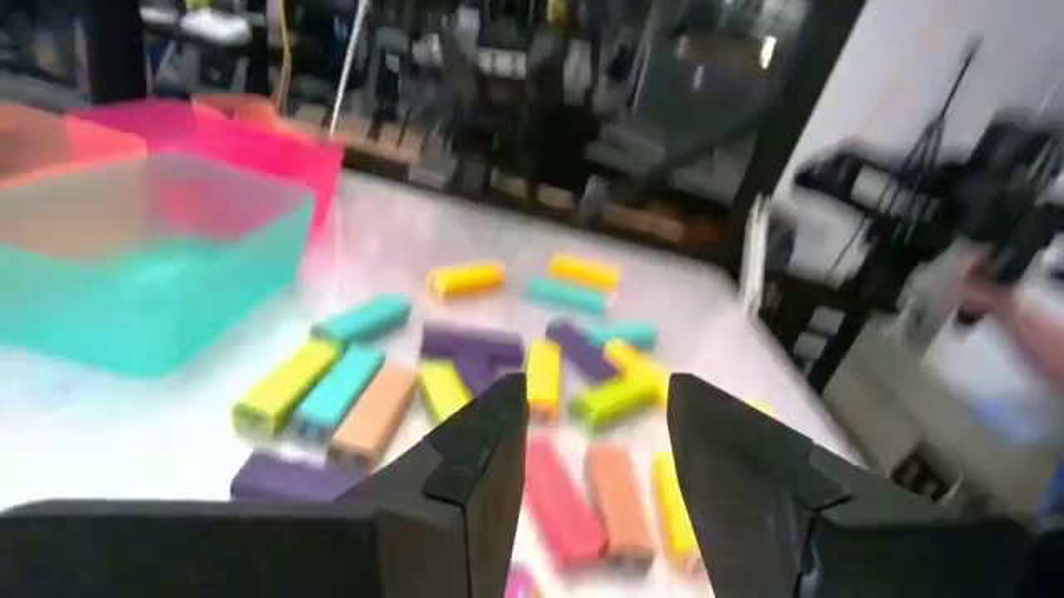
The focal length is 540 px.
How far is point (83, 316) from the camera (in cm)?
27.5
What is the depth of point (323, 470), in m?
0.26
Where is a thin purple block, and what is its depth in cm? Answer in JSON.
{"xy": [449, 341], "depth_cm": 38.8}
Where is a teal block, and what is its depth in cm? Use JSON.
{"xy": [549, 291], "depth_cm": 51.4}
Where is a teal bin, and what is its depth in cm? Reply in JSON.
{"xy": [153, 241], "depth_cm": 41.7}
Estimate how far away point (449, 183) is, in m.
0.72
